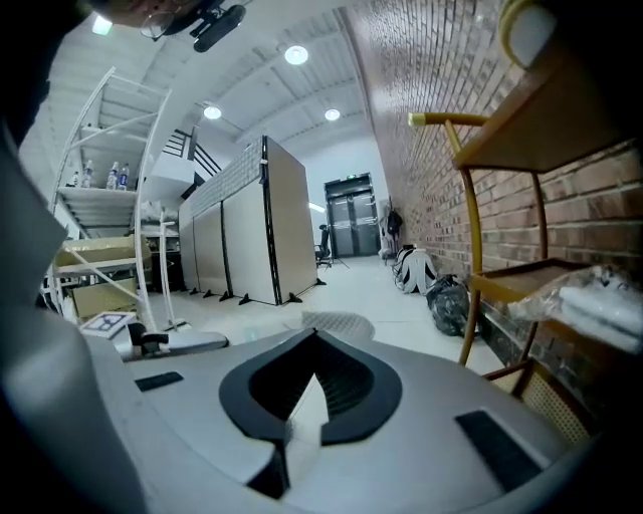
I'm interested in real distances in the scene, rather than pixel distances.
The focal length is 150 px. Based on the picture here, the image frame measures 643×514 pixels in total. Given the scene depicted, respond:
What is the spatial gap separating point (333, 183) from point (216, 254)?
5.07 meters

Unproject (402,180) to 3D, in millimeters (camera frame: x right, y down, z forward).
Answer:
(1442, -1236, 2214)

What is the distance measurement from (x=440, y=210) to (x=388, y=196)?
14.716ft

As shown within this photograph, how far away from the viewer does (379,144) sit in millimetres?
4113

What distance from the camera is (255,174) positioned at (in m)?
1.35

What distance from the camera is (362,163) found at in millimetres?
5061

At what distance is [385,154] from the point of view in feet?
11.37

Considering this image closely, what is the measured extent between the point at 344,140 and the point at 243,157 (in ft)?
17.75

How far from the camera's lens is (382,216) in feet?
11.15

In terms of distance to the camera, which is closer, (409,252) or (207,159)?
(409,252)

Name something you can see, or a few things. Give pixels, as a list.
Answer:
- brick wall (433,89)

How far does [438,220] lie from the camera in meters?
1.07

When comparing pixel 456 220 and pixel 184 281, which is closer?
pixel 456 220

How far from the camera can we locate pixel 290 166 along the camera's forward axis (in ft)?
5.62

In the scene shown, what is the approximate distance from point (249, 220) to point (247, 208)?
135mm

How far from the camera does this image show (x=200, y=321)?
3.492ft

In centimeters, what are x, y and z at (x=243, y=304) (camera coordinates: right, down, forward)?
(-79.1, 55.7, 149.2)

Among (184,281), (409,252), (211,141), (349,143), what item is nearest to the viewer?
(409,252)
